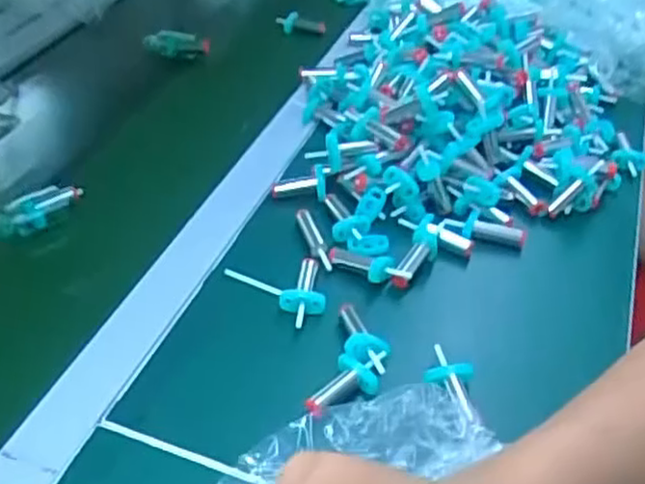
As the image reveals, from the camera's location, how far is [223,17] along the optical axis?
1.105m

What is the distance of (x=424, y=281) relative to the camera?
0.538 metres

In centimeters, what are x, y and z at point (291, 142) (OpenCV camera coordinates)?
(-2.9, -9.4, 67.4)

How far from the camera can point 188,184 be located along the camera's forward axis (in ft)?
3.335

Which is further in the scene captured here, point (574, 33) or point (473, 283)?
point (574, 33)

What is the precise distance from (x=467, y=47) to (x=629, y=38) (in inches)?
6.89

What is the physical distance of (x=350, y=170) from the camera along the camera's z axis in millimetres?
605

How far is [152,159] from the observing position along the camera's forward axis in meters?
0.968

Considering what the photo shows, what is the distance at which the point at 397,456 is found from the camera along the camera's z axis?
0.371 metres

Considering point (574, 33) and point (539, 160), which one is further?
point (574, 33)

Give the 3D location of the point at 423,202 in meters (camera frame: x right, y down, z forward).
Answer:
(0.082, -0.031, 0.578)

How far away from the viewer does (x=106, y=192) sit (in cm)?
96.9

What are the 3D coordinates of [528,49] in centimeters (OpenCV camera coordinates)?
(19.3, -18.0, 67.0)

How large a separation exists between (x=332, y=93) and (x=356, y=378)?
33.3 centimetres

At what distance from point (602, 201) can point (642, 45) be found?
19.6cm

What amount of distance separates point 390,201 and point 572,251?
0.526ft

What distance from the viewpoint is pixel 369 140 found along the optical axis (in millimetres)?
596

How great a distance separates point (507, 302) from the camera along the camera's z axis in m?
0.558

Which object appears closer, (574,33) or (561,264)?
(561,264)

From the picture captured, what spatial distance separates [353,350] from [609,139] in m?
0.372

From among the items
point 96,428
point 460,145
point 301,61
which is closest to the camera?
point 96,428

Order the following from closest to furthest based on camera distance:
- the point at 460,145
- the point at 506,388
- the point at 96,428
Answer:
the point at 96,428 < the point at 506,388 < the point at 460,145

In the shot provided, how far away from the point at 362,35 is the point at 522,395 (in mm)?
451
